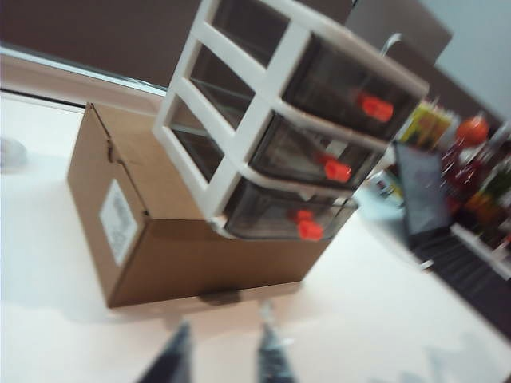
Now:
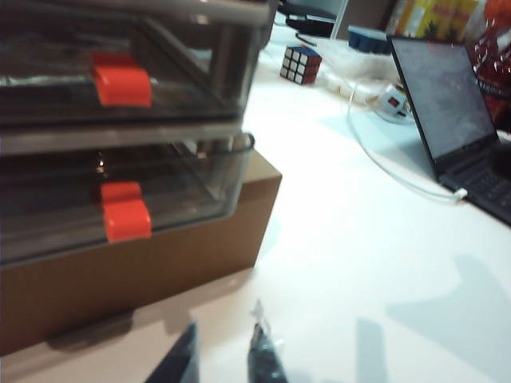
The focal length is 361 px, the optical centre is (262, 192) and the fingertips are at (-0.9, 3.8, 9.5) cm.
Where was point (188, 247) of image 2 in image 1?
[282, 256]
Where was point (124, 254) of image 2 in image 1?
[251, 251]
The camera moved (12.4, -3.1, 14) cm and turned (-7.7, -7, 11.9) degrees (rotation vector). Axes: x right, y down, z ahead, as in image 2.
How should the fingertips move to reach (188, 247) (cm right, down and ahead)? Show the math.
Match in image 1: (282, 256)
Lens distortion: small
With the camera's turn undone = (282, 256) rotated by (7.7, 7, -11.9) degrees = (334, 198)
Shift in x = 334 - 188 = 146 px
Pixels from centre = 334 - 262 = 72 px
Depth = (focal length × move right - pixels from centre × move ahead) / shift = (361 × 12.4 - 72 × 14) / 146 = (4476.4 - 1008) / 146 = 3468.4 / 146 = 23.8 cm
Right of the camera = (x - centre x) × depth / focal length = (188 - 262) × 23.8 / 361 = -4.9 cm
Down from the camera = (y - centre y) × depth / focal length = (247 - 192) × 23.8 / 361 = 3.6 cm
Offset = (right, down, depth) - fingertips = (-4.9, 3.6, 23.8) - (-0.9, 3.8, 9.5) = (-4.0, -0.2, 14.3) cm
Between the fingers? no
